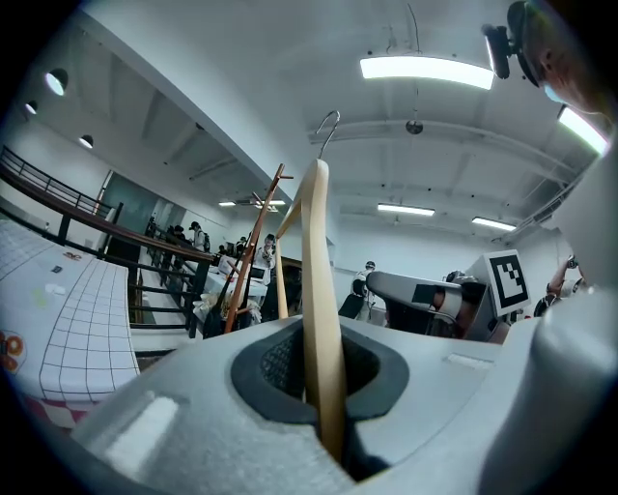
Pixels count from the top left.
(1) Quick one: point (409, 217) or point (266, 133), which is farther out from the camera?
Solution: point (409, 217)
(2) For the log: distance between point (409, 217) and point (178, 218)? [cm] Just the number.
Solution: 841
(3) Distance of point (370, 223) from the lens? [cm] Just the number.
Solution: 429
(4) What's the distance from my viewpoint to point (340, 128)? [cm] Just the number.
Solution: 199
(5) For my depth test, please say which of point (375, 178) and point (391, 321) is the farther object.
Solution: point (375, 178)
(6) What depth does the camera see point (178, 218) at? [cm] Just the number.
Solution: 488
